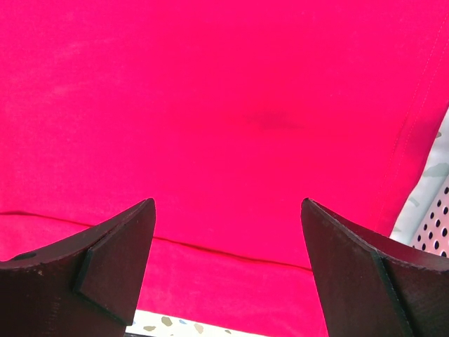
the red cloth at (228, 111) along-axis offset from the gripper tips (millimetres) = 87
